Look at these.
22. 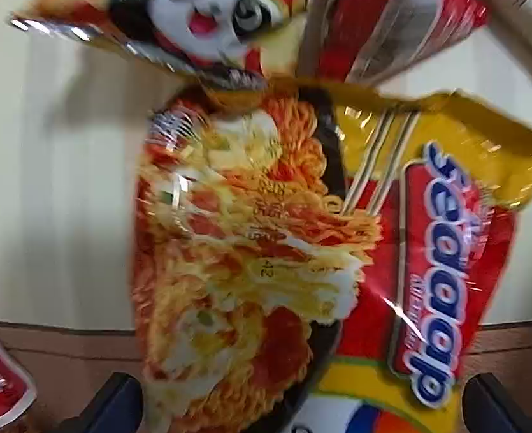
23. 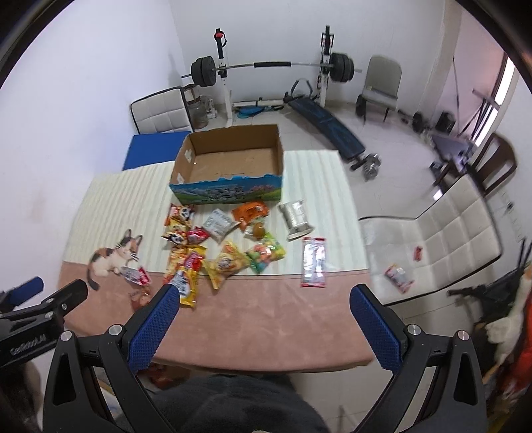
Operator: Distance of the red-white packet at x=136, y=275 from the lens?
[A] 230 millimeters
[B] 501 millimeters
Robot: [B] 501 millimeters
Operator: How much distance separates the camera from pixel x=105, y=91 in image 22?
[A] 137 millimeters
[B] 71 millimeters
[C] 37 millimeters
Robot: [A] 137 millimeters
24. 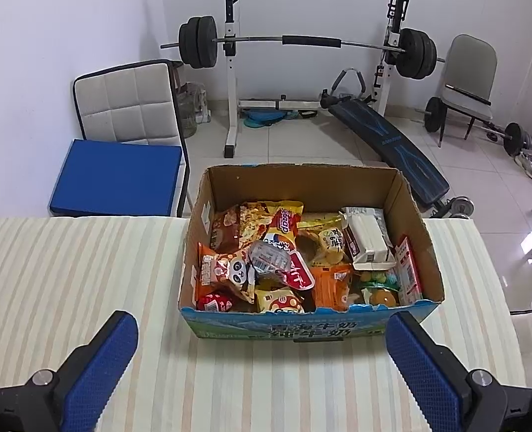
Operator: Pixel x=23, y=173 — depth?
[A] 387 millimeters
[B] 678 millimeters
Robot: [B] 678 millimeters
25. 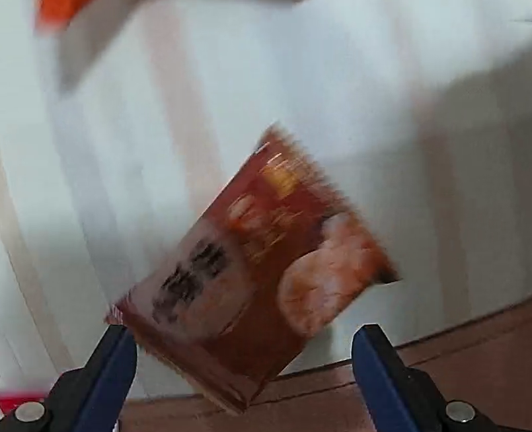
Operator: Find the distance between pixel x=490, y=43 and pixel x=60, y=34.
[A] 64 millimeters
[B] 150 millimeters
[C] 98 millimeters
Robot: [B] 150 millimeters
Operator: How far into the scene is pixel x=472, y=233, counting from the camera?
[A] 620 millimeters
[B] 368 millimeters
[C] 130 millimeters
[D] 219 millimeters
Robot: [C] 130 millimeters
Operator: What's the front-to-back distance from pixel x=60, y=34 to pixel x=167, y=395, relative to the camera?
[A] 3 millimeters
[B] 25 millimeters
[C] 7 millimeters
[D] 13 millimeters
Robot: [B] 25 millimeters
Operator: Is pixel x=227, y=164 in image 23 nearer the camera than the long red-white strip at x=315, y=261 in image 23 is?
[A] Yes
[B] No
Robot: [B] No
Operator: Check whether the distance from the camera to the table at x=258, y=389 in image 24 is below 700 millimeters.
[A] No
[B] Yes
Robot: [B] Yes
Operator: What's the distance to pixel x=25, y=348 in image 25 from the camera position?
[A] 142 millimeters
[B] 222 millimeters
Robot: [A] 142 millimeters
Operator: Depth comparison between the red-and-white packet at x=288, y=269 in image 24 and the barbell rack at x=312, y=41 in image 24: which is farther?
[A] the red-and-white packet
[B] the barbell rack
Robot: [B] the barbell rack
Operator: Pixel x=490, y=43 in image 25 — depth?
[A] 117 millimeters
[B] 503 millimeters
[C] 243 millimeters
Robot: [A] 117 millimeters
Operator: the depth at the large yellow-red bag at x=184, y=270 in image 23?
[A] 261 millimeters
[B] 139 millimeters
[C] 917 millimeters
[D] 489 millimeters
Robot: [D] 489 millimeters
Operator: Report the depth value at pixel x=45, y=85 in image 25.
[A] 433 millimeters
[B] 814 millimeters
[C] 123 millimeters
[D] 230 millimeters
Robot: [C] 123 millimeters
